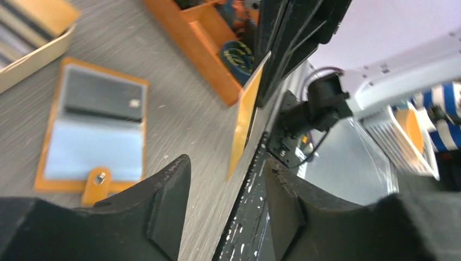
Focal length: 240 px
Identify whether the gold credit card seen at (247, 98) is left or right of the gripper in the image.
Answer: Right.
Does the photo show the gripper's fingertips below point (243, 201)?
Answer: No.
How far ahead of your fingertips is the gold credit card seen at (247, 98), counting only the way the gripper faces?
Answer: About 0.6 inches.
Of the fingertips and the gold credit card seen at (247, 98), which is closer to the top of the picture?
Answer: The gold credit card seen at (247, 98).
